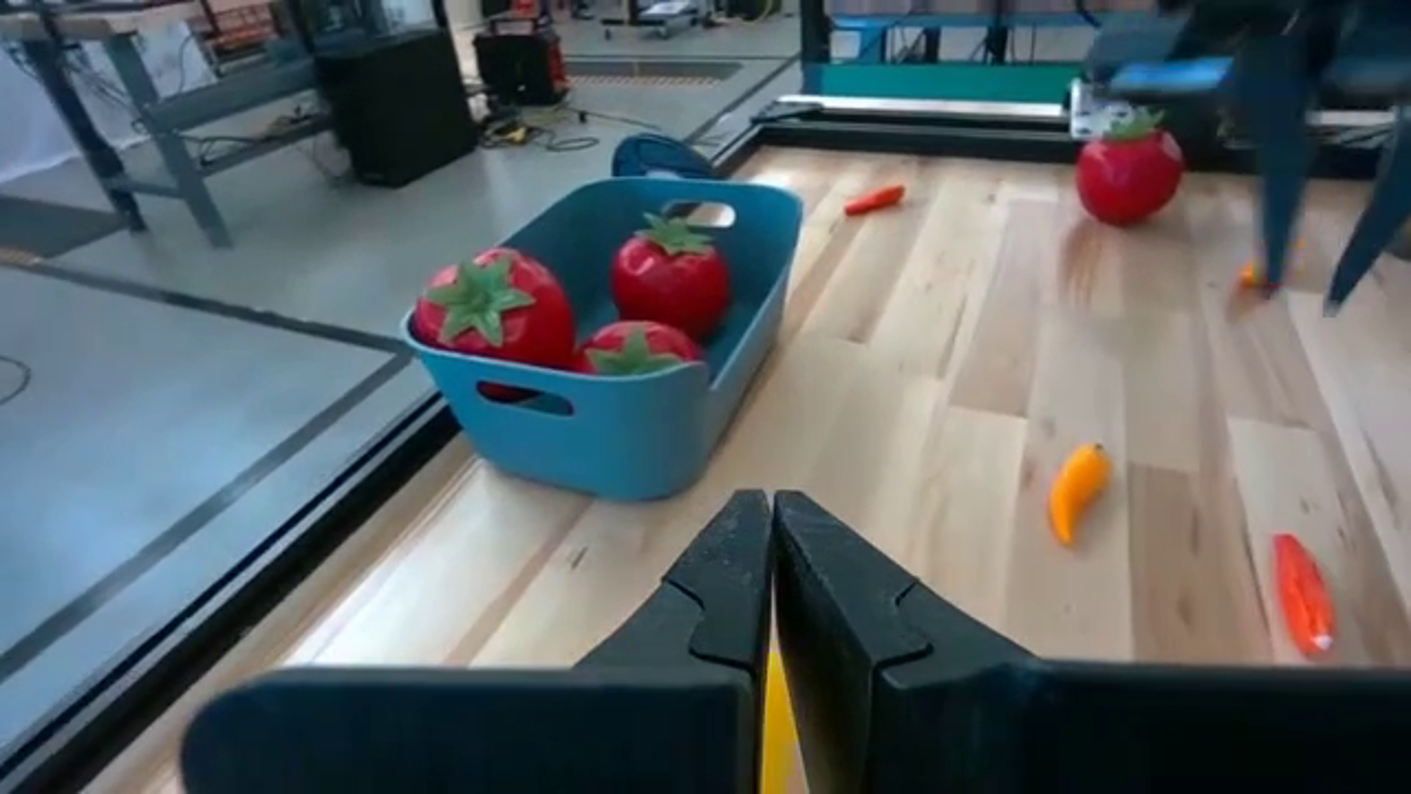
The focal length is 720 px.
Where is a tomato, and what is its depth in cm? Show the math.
Pixel: (669, 265)
Opposite edges: (615, 258), (727, 289)
Size in pixels = √((727 - 615)² + (289 - 258)²) = 116 px
Actual size ≈ 6.5 cm
Depth = focal length × actual size / size in pixels = 720 × 6.5 / 116 = 40.3 cm
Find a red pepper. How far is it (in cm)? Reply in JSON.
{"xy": [1306, 598], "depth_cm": 25.0}
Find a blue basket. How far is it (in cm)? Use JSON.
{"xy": [614, 437], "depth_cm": 28.9}
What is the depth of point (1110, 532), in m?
0.293
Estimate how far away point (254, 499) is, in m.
1.720
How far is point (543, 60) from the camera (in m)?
4.313
